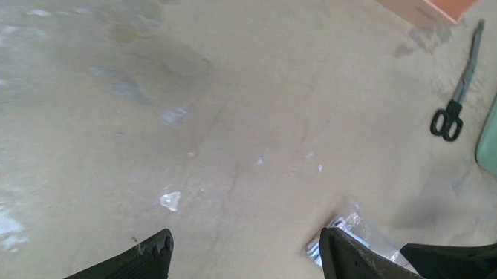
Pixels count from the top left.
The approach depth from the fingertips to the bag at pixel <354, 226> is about 13.1cm.
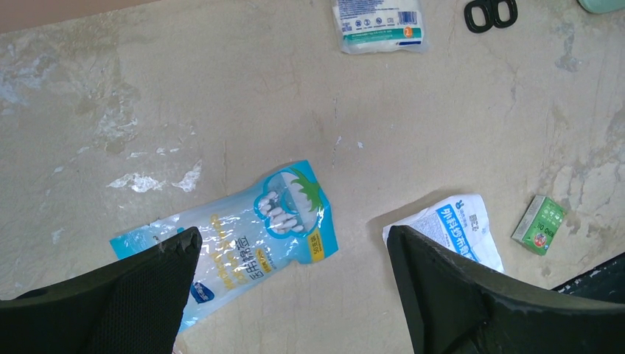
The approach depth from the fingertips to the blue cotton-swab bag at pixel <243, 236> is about 6.1cm.
